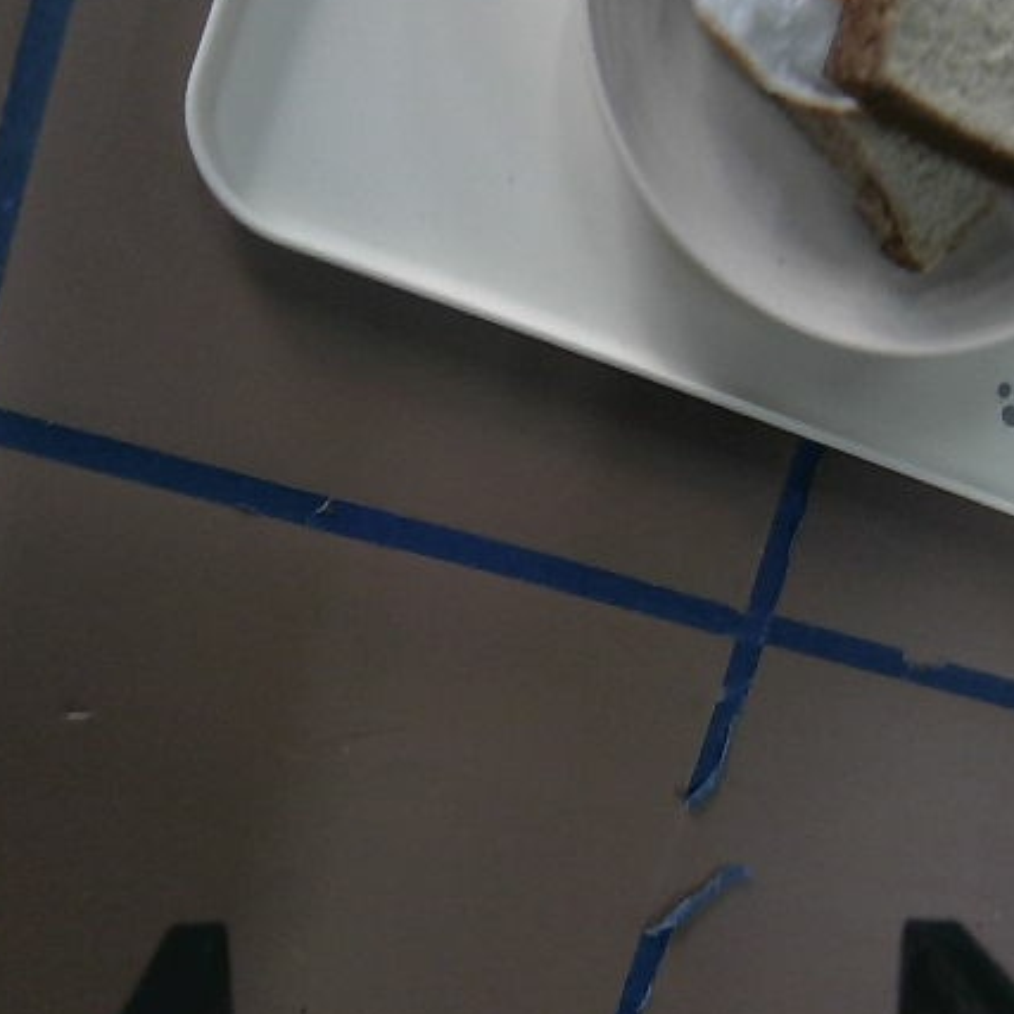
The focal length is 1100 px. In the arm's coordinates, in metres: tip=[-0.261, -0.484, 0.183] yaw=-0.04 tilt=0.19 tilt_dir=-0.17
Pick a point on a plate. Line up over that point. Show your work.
Plate: at (730, 174)
Where the gripper would land: (396, 659)
Gap right in the image ≈ 0.103 m
Gap up in the image ≈ 0.146 m
Image right, in the arm's axes = (cos(yaw), sin(yaw)) = (cos(-0.04), sin(-0.04)) = (0.999, -0.040)
Image up, in the arm's axes = (-sin(yaw), cos(yaw)) = (0.040, 0.999)
Move = gap right × image right + gap up × image up = 0.103 × (0.999, -0.040) + 0.146 × (0.040, 0.999) = (0.109, 0.142) m
Target = tip + move = (-0.261, -0.484) + (0.109, 0.142) = (-0.152, -0.342) m
Length of the move = √(0.109² + 0.142²) = 0.179 m
Lined up before the move (within 0.02 m)? 0.179 ≥ 0.02, so no
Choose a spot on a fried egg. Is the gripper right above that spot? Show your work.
Fried egg: at (777, 29)
Where the gripper would land: (396, 659)
Gap right in the image ≈ 0.112 m
Gap up in the image ≈ 0.184 m
Image right, in the arm's axes = (cos(yaw), sin(yaw)) = (cos(-0.04), sin(-0.04)) = (0.999, -0.040)
Image up, in the arm's axes = (-sin(yaw), cos(yaw)) = (0.040, 0.999)
Move = gap right × image right + gap up × image up = 0.112 × (0.999, -0.040) + 0.184 × (0.040, 0.999) = (0.119, 0.179) m
Target = tip + move = (-0.261, -0.484) + (0.119, 0.179) = (-0.142, -0.305) m
Length of the move = √(0.119² + 0.179²) = 0.215 m
Lined up (within 0.02 m)? 0.215 ≥ 0.02, so no
